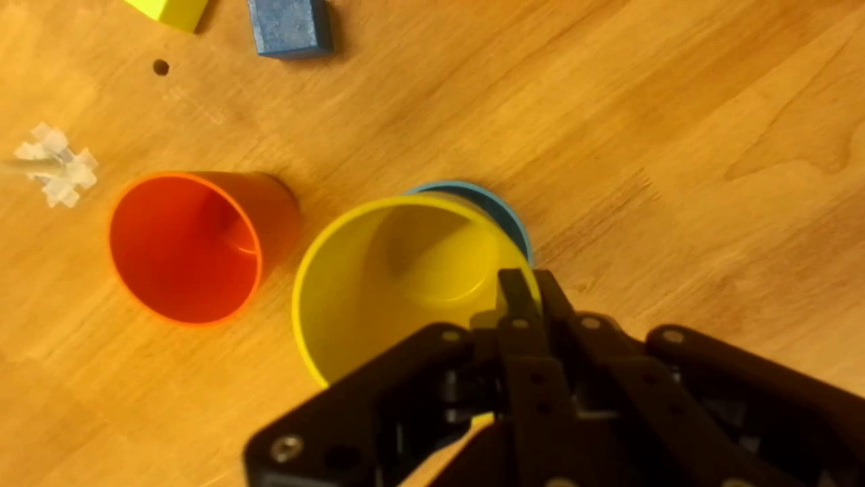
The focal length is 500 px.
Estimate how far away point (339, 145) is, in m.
0.30
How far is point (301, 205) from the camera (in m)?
0.31
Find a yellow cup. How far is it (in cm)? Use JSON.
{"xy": [397, 272], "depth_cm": 23.1}
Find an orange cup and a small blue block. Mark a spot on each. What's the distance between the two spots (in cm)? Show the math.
Orange cup: at (203, 234), depth ≈ 31.0 cm
Small blue block: at (289, 21), depth ≈ 25.7 cm
Offset in the image plane ≈ 12.9 cm
Depth offset = 31.0 − 25.7 = 5.3 cm
Straight-line distance = √(offset in the image plane² + depth offset²) = √(12.9² + 5.3²) = 13.9 cm
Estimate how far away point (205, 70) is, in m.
0.30
